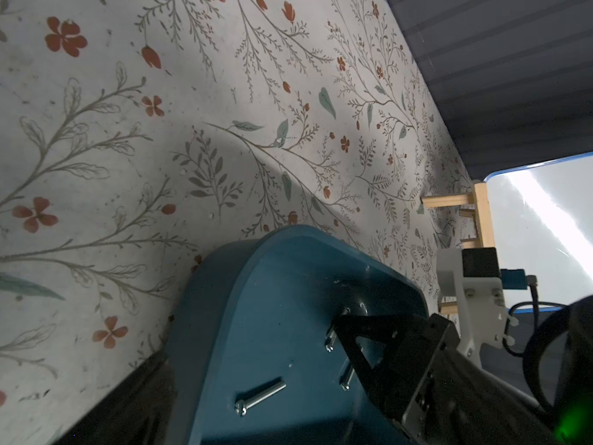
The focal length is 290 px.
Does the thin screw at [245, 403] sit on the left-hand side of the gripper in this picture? Yes
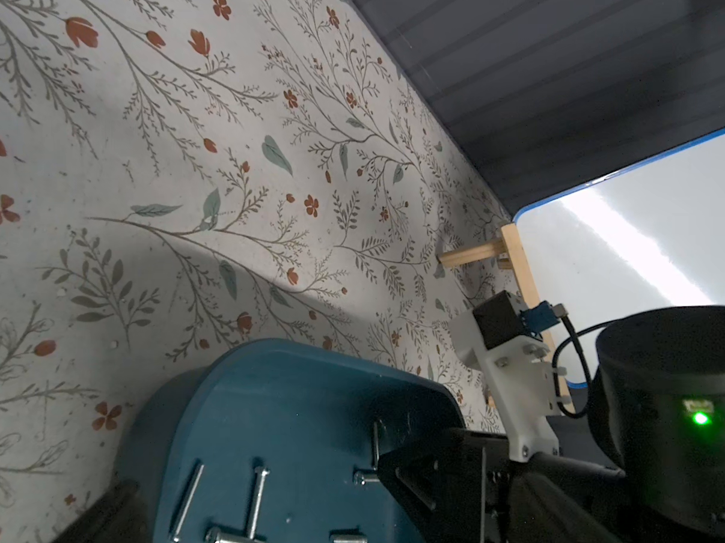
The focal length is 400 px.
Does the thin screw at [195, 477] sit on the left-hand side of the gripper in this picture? Yes
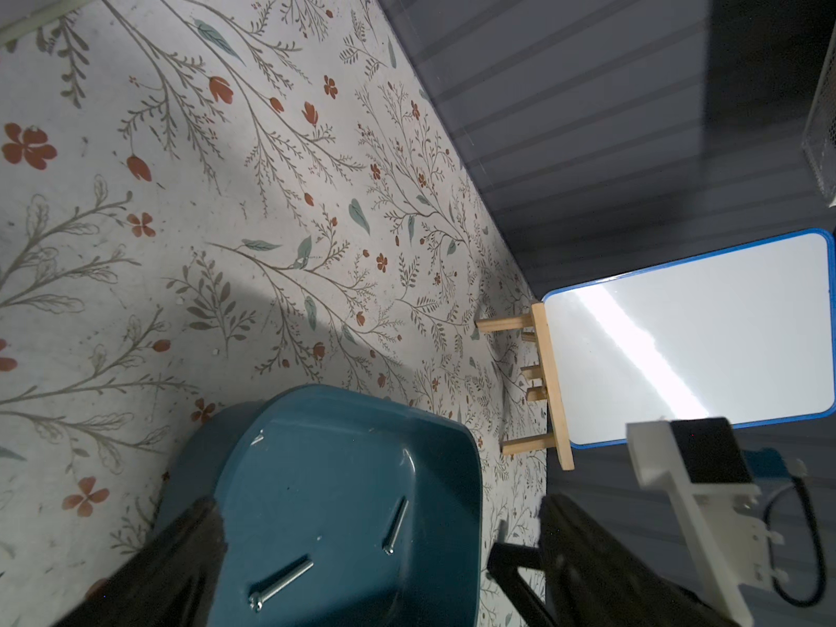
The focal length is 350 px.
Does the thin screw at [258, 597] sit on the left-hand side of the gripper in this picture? Yes
